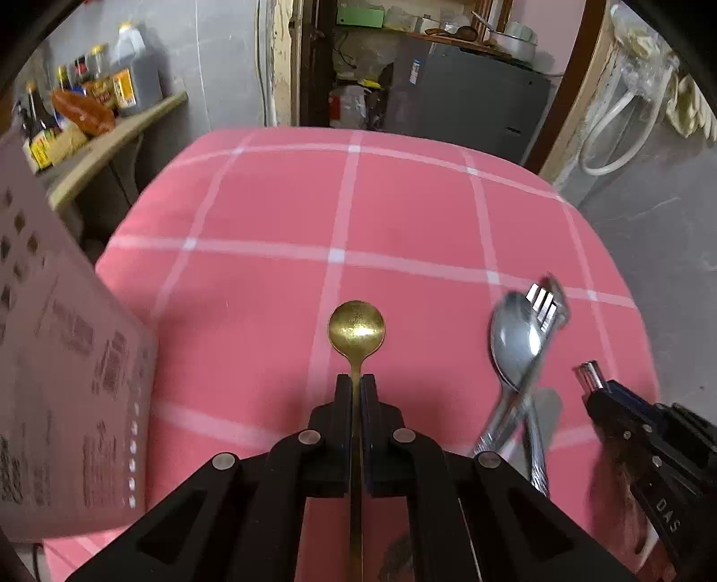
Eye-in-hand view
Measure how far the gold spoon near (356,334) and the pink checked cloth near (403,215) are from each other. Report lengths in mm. Approx. 92 mm
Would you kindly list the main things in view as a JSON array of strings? ["gripper", "gold spoon", "silver spoon", "fork", "table with a pink checked covering", "pink perforated container", "bottles on a shelf"]
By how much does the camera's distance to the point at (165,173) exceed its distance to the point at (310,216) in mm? Approx. 27 mm
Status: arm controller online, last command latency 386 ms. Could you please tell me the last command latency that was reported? 386 ms
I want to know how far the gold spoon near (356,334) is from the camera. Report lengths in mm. Approx. 130 mm
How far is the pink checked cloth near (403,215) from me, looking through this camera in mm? Approx. 173 mm
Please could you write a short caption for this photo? Gripper and cutlery at a pink checked table
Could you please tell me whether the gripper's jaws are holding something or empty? The gripper's jaws are closed around the thin handle of a spoon.
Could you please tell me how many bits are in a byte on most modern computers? Eight bits
